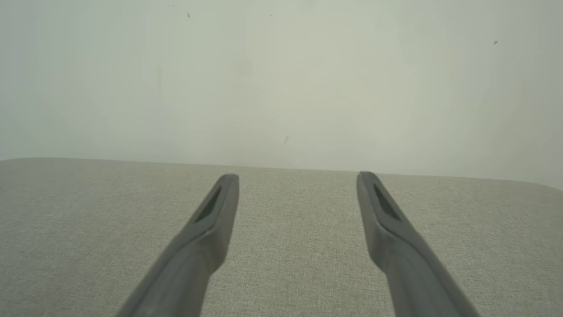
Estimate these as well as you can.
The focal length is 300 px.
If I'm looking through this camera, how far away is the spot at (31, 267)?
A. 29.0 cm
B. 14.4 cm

A. 29.0 cm

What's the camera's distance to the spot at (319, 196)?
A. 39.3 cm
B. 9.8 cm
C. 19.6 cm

A. 39.3 cm

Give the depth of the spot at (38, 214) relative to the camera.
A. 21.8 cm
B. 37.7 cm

B. 37.7 cm

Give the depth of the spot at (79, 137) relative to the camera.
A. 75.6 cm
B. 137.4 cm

A. 75.6 cm

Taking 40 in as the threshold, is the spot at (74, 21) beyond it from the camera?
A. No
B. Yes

A. No

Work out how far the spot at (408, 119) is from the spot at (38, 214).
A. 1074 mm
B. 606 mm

B. 606 mm

